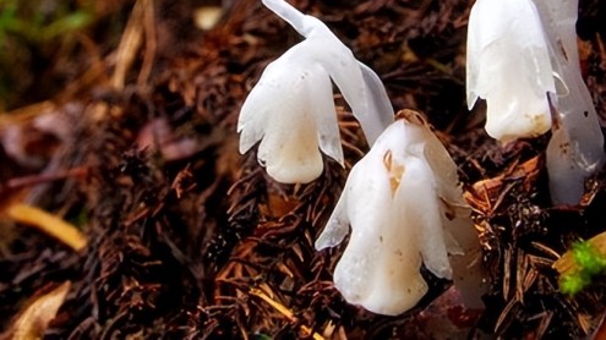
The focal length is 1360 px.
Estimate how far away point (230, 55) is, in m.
0.332
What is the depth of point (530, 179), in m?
0.260
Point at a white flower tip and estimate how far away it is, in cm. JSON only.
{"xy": [399, 219], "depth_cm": 22.8}
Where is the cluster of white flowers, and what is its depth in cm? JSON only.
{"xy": [500, 65], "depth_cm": 22.3}
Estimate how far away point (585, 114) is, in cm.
24.7
